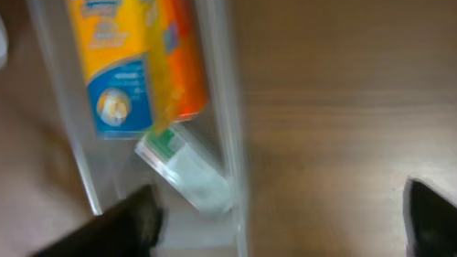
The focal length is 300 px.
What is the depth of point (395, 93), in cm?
31.5
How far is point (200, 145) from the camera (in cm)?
33.4
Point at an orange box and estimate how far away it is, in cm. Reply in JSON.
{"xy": [185, 65], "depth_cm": 29.3}
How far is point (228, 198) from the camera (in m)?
0.364
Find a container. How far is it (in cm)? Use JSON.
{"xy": [114, 171], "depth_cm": 36.2}
